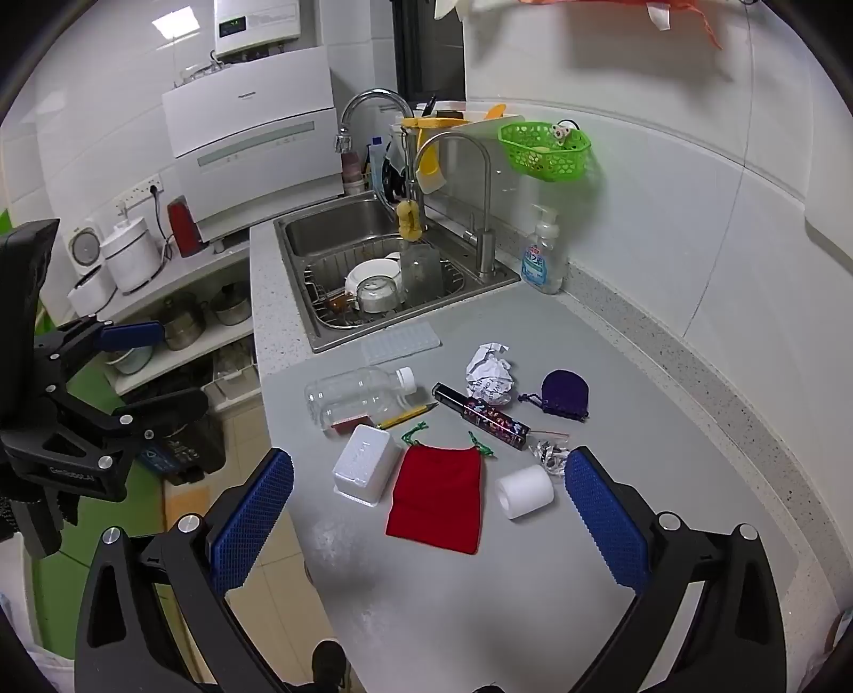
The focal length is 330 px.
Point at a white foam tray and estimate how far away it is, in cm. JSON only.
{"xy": [365, 464], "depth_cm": 30.6}
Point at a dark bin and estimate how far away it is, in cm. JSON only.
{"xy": [187, 453], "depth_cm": 104.7}
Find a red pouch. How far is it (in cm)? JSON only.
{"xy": [437, 496], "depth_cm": 30.0}
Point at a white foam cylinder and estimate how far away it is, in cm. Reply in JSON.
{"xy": [525, 491], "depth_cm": 27.4}
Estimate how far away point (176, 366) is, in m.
1.098
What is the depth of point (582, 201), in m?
0.446
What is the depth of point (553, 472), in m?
0.319
